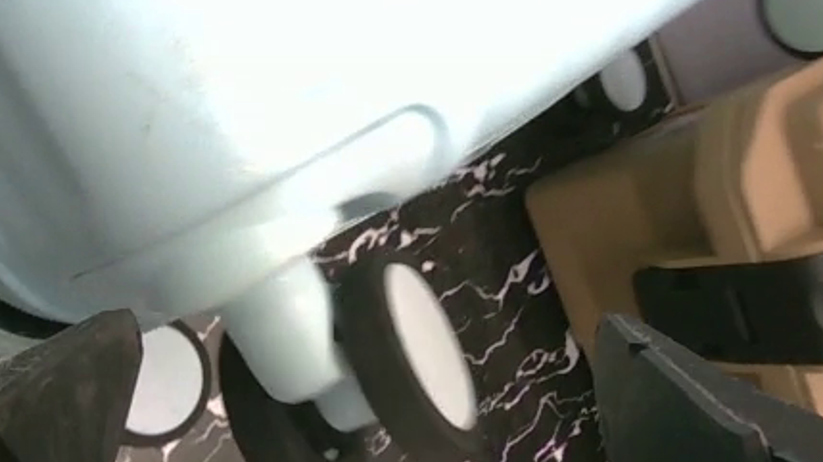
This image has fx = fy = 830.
(1) If the camera turned toward the caster wheel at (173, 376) and badly overshot, from which edge of the view would the caster wheel leave, left or right?
(1) left (2) right
Solution: 2
(2) If the caster wheel gets towed away from the middle of the image, which side goes last, left or right?
(1) left (2) right
Solution: 2
